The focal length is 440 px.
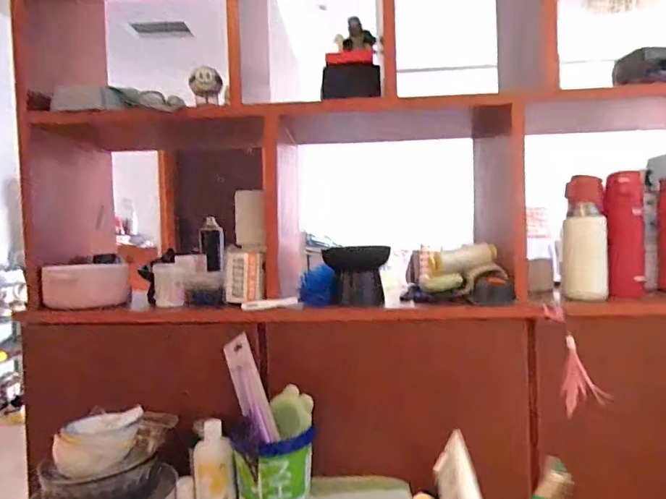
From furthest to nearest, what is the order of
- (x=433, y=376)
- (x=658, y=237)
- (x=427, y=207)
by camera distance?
(x=427, y=207) > (x=658, y=237) > (x=433, y=376)

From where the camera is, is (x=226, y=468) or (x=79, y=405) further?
(x=79, y=405)

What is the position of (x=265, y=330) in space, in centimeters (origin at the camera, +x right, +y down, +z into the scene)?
(-12.1, 14.4, 79.5)

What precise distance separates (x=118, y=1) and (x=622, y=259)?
133.5 centimetres

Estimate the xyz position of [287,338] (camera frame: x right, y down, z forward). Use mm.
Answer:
(-83, 162, 807)

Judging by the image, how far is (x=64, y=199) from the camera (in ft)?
3.156

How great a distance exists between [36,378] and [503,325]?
35.61 inches

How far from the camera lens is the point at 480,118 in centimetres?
104.7

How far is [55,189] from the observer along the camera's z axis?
0.941 metres

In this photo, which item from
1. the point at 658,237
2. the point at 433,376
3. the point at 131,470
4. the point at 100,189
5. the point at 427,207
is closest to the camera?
the point at 131,470

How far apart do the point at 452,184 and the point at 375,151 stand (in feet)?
0.739

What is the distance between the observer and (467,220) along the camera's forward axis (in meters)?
1.192

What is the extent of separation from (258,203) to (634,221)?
0.740 meters

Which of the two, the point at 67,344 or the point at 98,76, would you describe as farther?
the point at 98,76

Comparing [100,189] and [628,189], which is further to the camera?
[100,189]

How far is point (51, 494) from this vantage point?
64.6 centimetres

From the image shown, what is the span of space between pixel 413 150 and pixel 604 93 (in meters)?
0.430

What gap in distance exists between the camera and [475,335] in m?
0.815

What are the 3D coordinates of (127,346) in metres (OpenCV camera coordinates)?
(-0.454, 0.215, 0.983)

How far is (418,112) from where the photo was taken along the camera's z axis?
1025mm

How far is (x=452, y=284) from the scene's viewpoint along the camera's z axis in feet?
2.802

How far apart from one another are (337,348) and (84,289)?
0.546 m

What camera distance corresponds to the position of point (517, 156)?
2.635 feet
